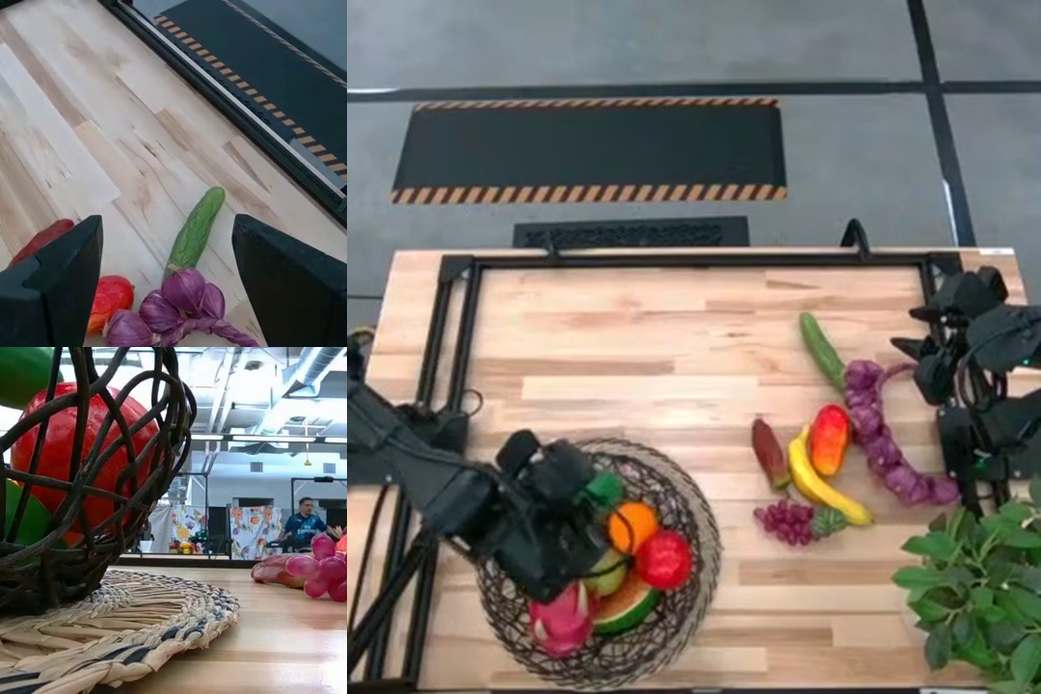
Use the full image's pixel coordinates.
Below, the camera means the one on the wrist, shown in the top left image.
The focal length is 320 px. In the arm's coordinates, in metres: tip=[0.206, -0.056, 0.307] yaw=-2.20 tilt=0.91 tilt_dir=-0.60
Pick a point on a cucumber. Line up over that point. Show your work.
Cucumber: at (194, 229)
Where the gripper would land: (160, 325)
Error right in the image: about 0.050 m
Error up in the image: about 0.119 m
Image right, in the arm's axes = (cos(yaw), sin(yaw)) = (cos(-2.20), sin(-2.20)) = (-0.589, -0.808)
Image up, in the arm's axes = (-sin(yaw), cos(yaw)) = (0.808, -0.589)
Move = error right * image right + error up * image up = 0.050 * (-0.589, -0.808) + 0.119 * (0.808, -0.589) = (0.067, -0.110) m
Target = tip + move = (0.206, -0.056) + (0.067, -0.110) = (0.273, -0.166) m
Length of the move = sqrt(0.067^2 + (-0.110)^2) = 0.129 m
Lined up to begin with (within 0.02 m)? 0.129 >= 0.02, so no
